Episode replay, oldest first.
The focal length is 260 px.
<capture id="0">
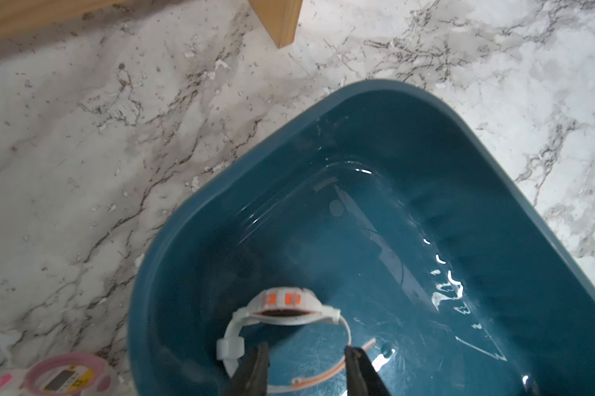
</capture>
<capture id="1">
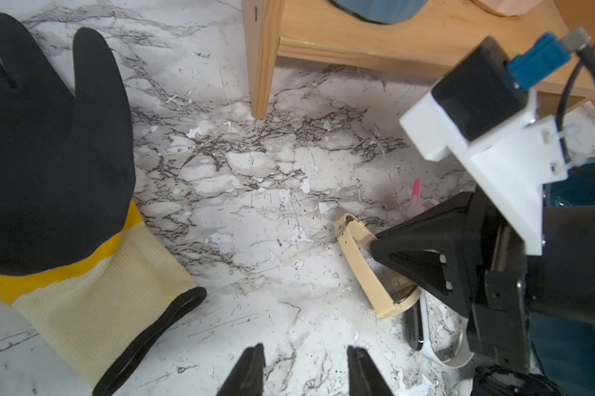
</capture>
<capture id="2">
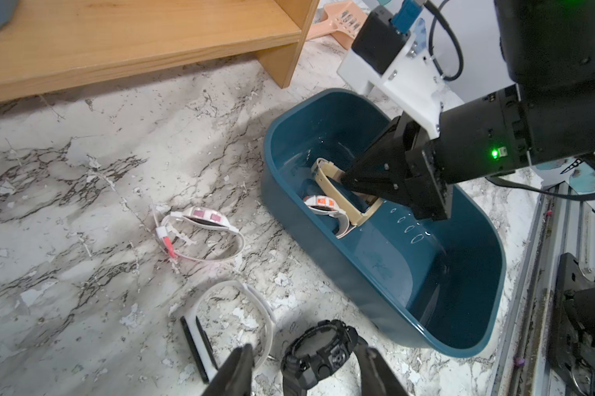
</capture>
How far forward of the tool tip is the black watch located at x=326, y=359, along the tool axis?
0.050 m

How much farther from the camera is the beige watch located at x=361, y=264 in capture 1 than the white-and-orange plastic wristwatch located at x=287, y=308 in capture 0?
0.065 m

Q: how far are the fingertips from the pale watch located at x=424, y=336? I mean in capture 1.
0.142 m

